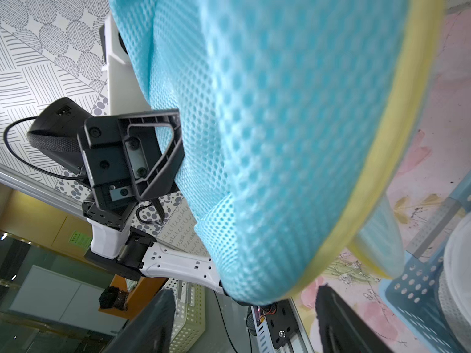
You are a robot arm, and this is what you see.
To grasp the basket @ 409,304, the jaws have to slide right.
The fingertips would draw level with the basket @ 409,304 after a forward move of 4.6 in.
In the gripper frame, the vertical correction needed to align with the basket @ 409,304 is 6.8 in down.
